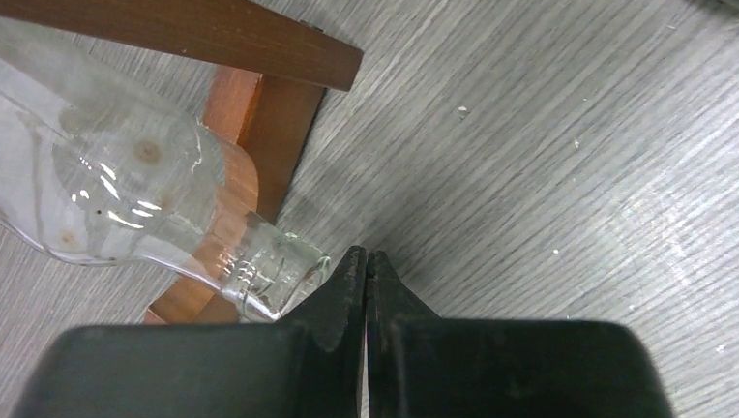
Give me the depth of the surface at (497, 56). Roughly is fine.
126mm

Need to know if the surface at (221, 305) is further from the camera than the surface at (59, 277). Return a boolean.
false

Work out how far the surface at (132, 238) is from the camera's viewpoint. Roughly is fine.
119mm

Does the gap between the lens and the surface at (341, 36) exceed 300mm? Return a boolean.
false

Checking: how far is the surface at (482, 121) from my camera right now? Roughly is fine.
131mm

